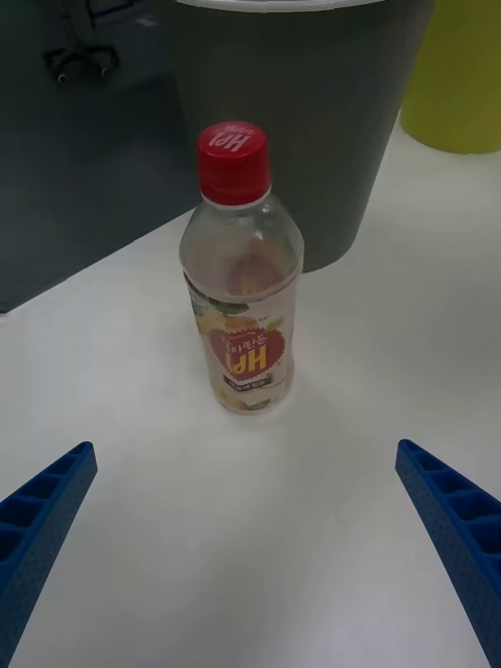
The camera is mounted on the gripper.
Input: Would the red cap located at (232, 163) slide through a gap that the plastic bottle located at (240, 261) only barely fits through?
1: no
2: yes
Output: 2
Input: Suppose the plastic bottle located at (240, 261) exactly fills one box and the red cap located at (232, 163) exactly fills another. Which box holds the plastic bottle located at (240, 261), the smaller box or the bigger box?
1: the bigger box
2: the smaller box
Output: 1
